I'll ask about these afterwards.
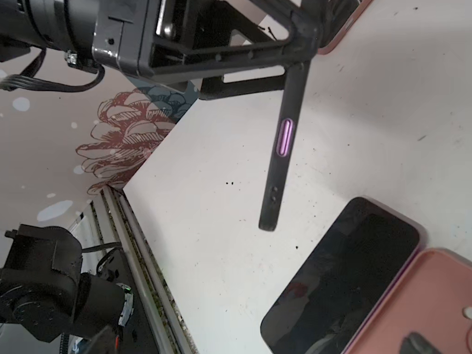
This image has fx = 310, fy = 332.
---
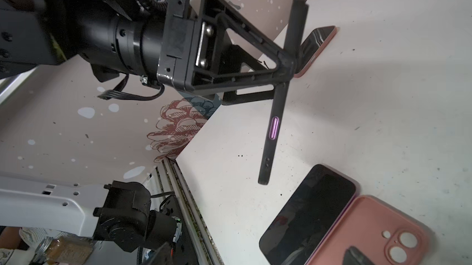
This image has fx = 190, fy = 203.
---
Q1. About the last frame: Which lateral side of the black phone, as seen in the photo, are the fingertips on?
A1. Left

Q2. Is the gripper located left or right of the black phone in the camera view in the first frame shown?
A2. Left

